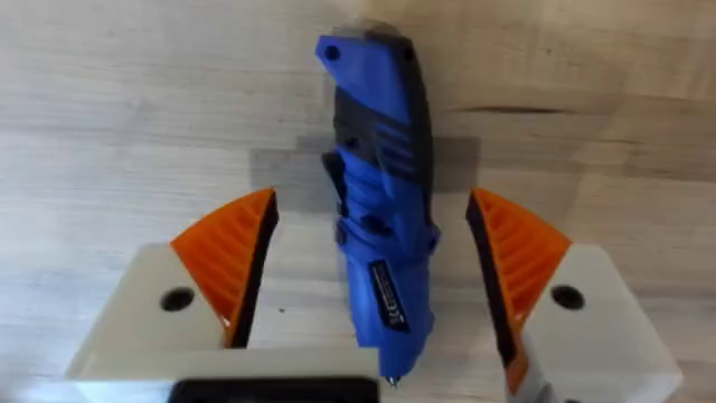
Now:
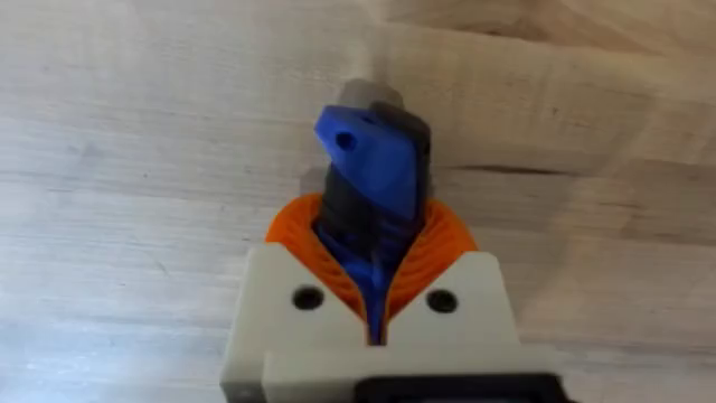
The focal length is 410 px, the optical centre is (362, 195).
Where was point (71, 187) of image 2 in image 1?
[127, 141]
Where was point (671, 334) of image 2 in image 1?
[681, 276]
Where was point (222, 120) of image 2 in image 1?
[256, 73]
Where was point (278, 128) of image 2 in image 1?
[305, 78]
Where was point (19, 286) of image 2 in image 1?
[79, 238]
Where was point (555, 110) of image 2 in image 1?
[549, 50]
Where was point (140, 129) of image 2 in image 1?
[187, 84]
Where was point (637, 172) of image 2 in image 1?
[630, 108]
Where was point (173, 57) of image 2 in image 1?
[216, 17]
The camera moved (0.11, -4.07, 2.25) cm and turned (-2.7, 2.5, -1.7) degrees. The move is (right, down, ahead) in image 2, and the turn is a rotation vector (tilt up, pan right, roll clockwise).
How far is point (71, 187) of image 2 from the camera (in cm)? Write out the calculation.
Match in image 1: (127, 141)
Lens distortion: small
Corrected for the turn = (127, 141) rotated by (2.7, -2.5, 1.7) degrees = (103, 112)
Parallax in y = 112 - 187 = -75 px
Pixels from centre = 112 - 195 = -83 px
Depth = (focal length × move down - pixels from centre × move ahead) / parallax = (410 × (-4.07) - (-83) × 2.25) / (-75) = (-1668.7 - (-186.75)) / (-75) = -1481.95 / (-75) = 19.8 cm
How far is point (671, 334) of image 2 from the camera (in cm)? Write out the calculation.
Match in image 1: (681, 276)
Lens distortion: small
Corrected for the turn = (681, 276) rotated by (2.7, -2.5, 1.7) degrees = (649, 263)
Parallax in y = 263 - 334 = -71 px
Pixels from centre = 263 - 195 = 68 px
Depth = (focal length × move down - pixels from centre × move ahead) / parallax = (410 × (-4.07) - 68 × 2.25) / (-71) = (-1668.7 - 153) / (-71) = -1821.7 / (-71) = 25.7 cm
